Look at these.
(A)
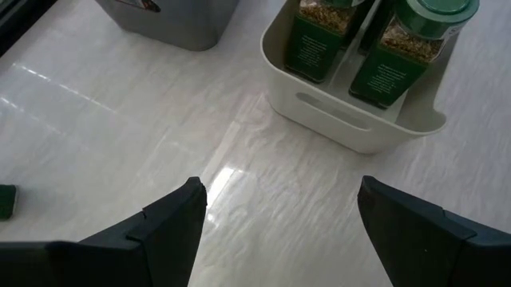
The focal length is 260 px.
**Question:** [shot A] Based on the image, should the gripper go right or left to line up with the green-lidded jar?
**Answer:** Right.

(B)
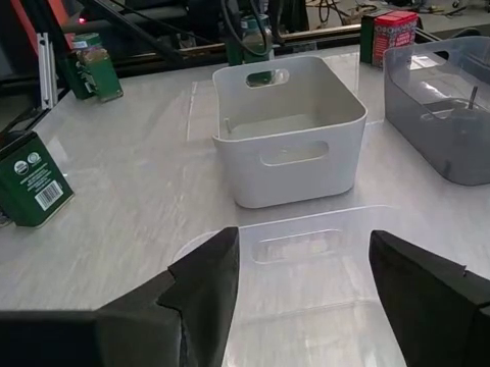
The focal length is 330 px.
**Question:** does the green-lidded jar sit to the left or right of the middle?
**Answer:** Left.

